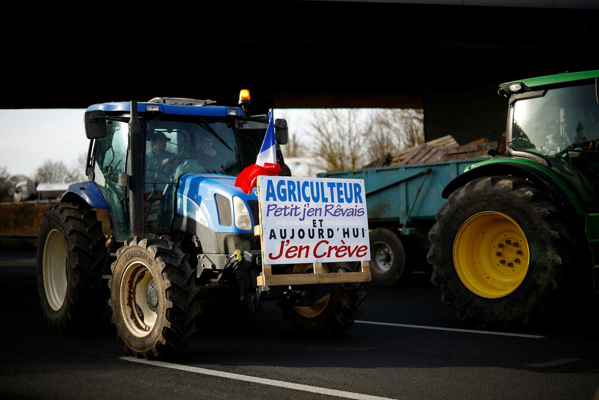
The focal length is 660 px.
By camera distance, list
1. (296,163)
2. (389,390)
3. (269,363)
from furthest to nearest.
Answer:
(296,163), (269,363), (389,390)

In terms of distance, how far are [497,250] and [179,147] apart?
3784 millimetres

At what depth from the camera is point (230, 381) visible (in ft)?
17.3

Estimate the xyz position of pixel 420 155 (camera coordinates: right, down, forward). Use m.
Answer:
(2.39, -0.88, 13.08)

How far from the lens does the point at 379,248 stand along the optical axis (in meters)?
12.9

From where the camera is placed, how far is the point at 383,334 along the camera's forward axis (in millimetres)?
7352

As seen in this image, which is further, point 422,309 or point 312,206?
point 422,309

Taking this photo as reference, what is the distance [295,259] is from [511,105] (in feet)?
11.9

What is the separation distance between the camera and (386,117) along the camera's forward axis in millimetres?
39781

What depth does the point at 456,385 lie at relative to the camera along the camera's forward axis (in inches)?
198

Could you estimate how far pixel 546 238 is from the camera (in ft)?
22.4

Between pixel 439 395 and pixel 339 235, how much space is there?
2.01 m

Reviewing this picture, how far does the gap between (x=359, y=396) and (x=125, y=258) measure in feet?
8.94

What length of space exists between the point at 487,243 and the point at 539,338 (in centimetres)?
134

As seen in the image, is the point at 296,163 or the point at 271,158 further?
the point at 296,163

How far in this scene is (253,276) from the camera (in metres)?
6.16

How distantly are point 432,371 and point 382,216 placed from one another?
7.32 m

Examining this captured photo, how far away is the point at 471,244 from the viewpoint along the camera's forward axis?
7797 mm

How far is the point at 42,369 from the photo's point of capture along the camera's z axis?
5695mm

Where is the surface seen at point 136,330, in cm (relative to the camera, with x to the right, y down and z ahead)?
(-154, 123, 623)

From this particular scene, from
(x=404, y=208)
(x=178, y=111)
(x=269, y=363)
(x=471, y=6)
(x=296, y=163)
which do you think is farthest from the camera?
(x=296, y=163)

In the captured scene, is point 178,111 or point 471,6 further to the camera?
point 471,6

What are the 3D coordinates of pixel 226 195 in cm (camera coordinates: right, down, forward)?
(-70, -4, 638)
